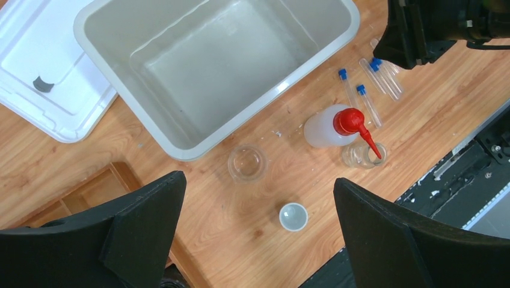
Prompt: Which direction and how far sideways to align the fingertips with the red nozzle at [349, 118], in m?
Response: The arm's lateral step to align the jaws with the red nozzle at [349, 118] is 0.106 m right.

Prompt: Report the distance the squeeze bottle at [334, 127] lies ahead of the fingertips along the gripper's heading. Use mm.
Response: The squeeze bottle at [334, 127] lies ahead of the gripper tips, along the gripper axis, by 158 mm.

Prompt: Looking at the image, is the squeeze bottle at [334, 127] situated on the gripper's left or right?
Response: With respect to the fingers, the squeeze bottle at [334, 127] is located on the right.

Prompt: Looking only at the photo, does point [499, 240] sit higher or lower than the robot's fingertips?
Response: Point [499, 240] is lower in the photo.

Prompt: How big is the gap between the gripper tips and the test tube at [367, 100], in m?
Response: The test tube at [367, 100] lies roughly 0.383 m from the fingertips.

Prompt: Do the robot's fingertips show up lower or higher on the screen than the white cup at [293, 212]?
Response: The robot's fingertips are higher in the image.

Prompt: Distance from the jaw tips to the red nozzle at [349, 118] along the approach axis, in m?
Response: The red nozzle at [349, 118] lies ahead of the gripper tips, along the gripper axis, by 0.146 m.

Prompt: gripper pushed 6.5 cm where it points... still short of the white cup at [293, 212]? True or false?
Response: true

